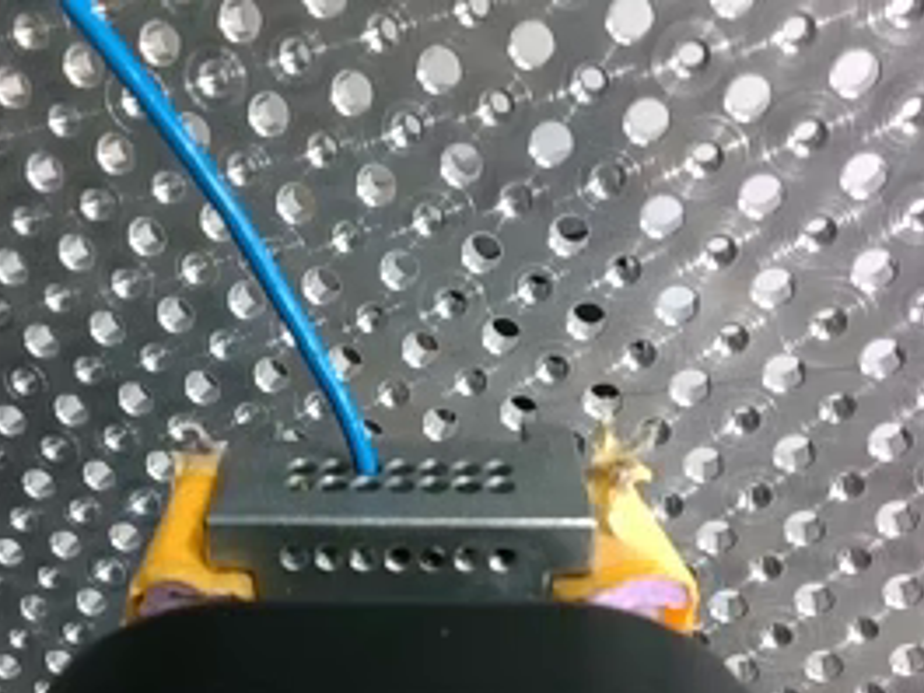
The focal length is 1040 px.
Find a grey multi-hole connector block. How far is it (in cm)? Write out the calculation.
Pixel: (463, 526)
Opposite edges: (208, 530), (589, 512)
Apparent size = √((589 − 208)² + (530 − 512)²) = 381 px
Real size ≈ 4.3 cm
Distance = focal length × real size ÷ apparent size = 1040 × 4.3 ÷ 381 = 11.7 cm
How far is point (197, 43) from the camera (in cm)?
23.5
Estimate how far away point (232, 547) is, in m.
0.118
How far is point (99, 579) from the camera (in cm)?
31.3
